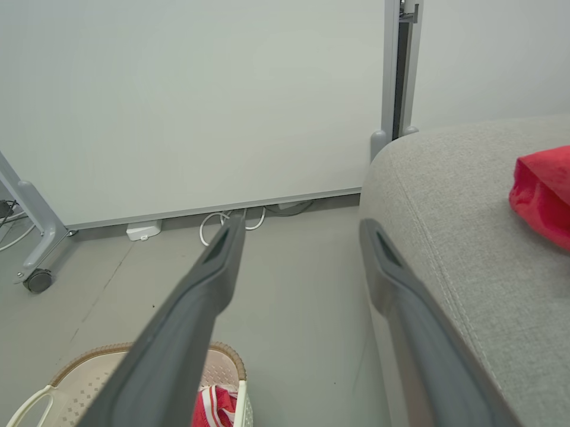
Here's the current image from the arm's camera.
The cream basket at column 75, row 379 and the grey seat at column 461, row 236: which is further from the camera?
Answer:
The cream basket.
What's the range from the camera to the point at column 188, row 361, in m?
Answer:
0.064 metres.
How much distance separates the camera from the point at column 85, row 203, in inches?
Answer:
33.2 inches.
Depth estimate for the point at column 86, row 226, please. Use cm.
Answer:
89.7 centimetres.
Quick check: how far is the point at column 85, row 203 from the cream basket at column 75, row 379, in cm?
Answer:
55.6 centimetres.
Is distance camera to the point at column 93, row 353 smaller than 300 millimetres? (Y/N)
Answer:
N.
